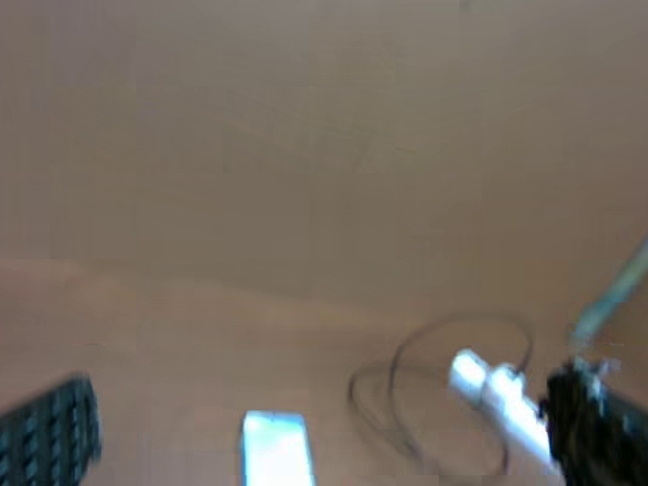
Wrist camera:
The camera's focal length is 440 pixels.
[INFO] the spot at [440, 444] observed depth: 58.9 centimeters
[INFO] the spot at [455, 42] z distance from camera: 62.4 centimeters
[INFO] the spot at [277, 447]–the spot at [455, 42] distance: 58.0 centimeters
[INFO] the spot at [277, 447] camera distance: 48.4 centimeters
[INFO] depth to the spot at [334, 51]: 58.3 centimeters
